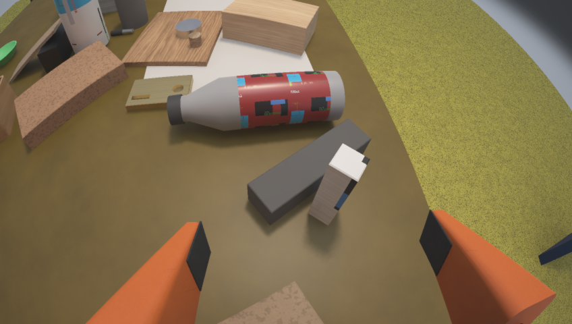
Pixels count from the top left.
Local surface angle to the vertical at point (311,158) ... 90 deg
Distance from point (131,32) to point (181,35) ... 109 mm
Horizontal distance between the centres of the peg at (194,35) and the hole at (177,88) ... 95 mm
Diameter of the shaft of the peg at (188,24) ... 40 mm
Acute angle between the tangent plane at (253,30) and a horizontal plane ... 90 deg
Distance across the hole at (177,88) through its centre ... 14 mm
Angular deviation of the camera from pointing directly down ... 33 deg
